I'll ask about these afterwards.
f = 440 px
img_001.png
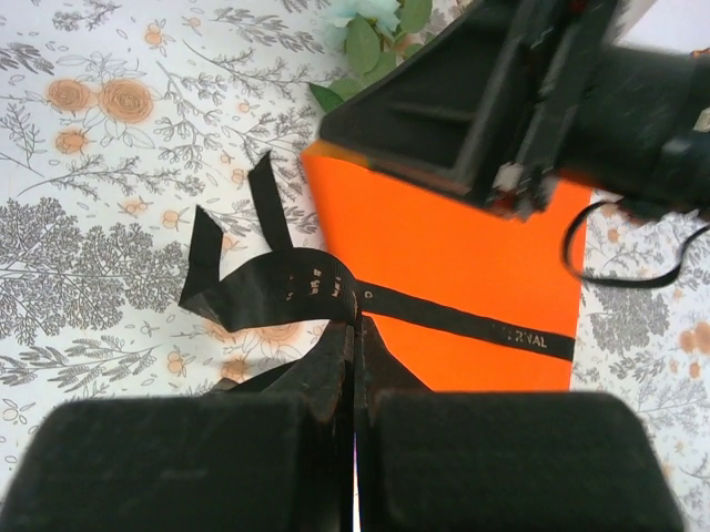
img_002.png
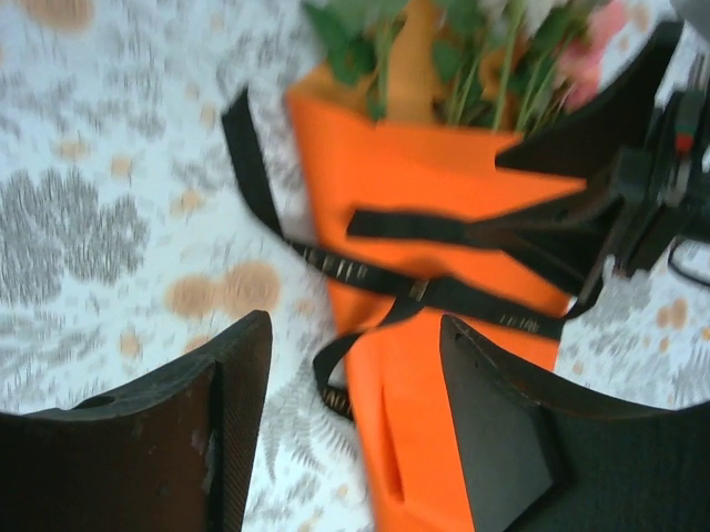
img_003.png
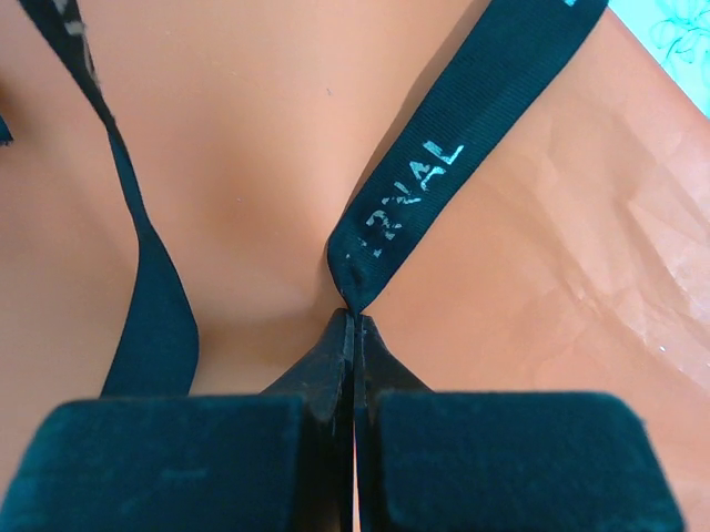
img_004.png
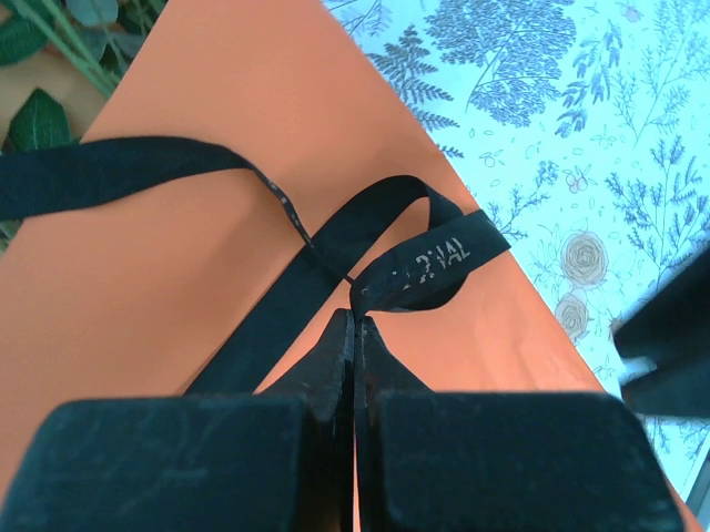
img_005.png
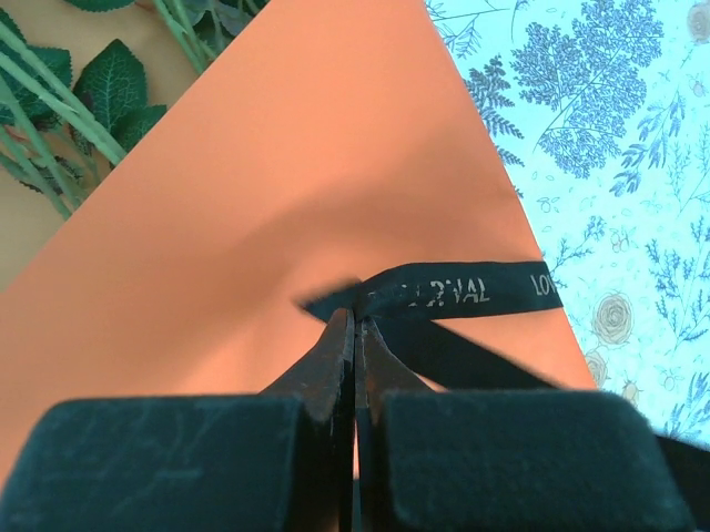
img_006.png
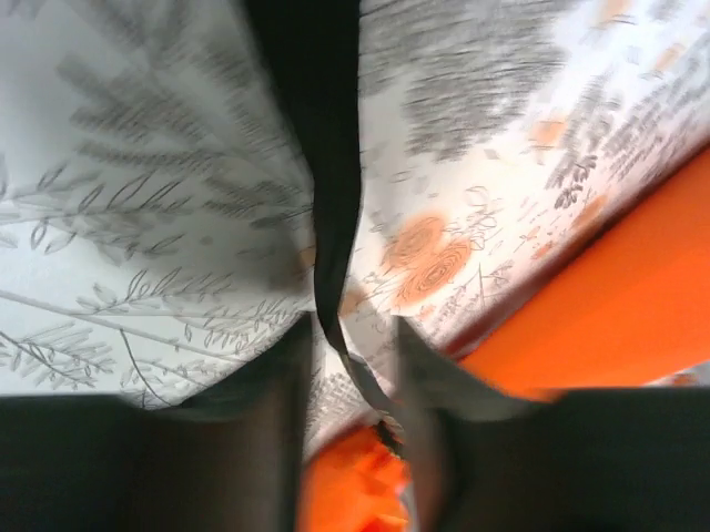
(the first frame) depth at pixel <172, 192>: 361 millimetres
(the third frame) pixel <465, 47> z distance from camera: 141 millimetres
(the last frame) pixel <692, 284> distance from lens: 284 millimetres
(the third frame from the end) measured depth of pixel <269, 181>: 191 millimetres
